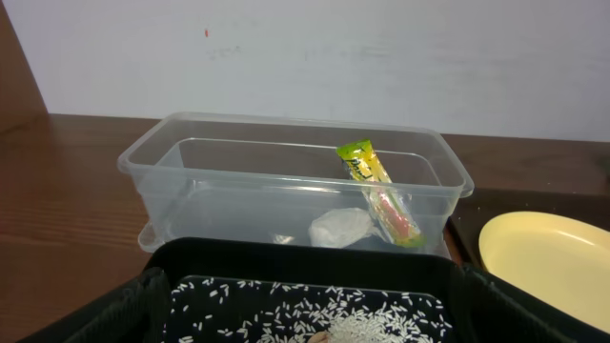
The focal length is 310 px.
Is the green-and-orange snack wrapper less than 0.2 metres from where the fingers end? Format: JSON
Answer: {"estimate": false}
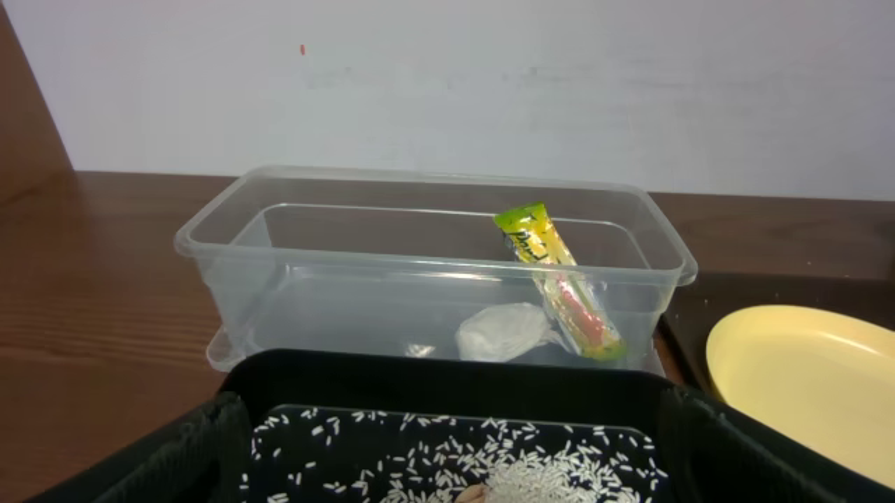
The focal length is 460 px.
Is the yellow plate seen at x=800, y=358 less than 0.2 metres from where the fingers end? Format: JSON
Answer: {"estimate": false}
